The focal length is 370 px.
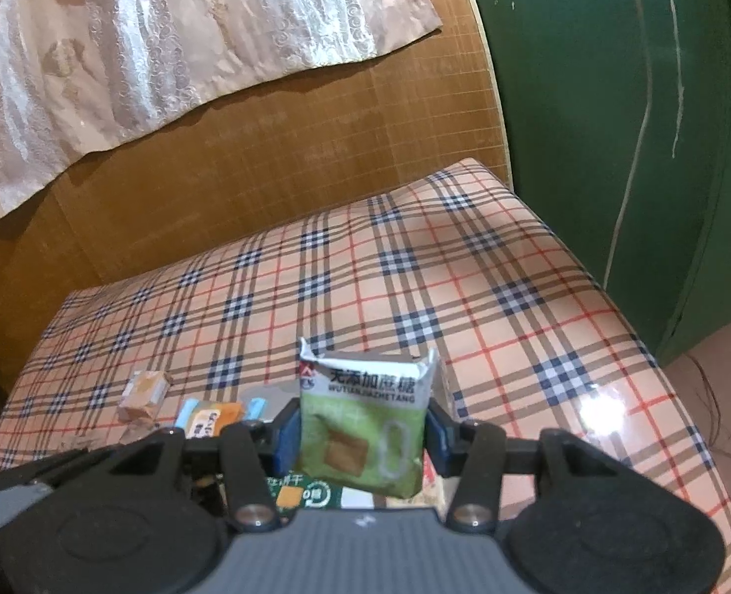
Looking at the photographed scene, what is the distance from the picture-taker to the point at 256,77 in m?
0.591

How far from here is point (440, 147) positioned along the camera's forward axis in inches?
29.14

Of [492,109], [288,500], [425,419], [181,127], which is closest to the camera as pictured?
[425,419]

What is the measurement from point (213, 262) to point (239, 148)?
283 mm

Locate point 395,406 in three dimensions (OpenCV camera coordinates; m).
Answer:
(0.010, 0.035, 0.116)

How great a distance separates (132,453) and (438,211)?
0.452 meters

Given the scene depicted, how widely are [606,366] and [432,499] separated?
0.171 meters

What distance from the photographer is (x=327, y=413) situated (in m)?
0.123

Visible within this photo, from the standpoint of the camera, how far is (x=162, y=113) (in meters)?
0.572

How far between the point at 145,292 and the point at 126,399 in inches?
10.04

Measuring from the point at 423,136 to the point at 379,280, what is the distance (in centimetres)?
47.3

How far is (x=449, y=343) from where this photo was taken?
31.1 centimetres

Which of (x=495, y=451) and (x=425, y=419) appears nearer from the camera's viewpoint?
(x=495, y=451)

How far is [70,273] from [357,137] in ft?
2.421

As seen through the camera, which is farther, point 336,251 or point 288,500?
point 336,251

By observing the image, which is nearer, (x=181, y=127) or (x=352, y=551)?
(x=352, y=551)

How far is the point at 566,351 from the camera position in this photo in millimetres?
264

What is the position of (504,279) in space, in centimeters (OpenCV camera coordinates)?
(13.6, -1.8, 34.6)

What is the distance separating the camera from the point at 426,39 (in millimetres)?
612

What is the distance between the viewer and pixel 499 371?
0.897ft

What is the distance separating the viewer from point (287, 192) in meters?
0.736

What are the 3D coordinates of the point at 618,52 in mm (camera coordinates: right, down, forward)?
(330, -330, 320)

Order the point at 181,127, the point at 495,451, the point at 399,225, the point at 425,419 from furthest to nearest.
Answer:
the point at 181,127 > the point at 399,225 > the point at 425,419 > the point at 495,451
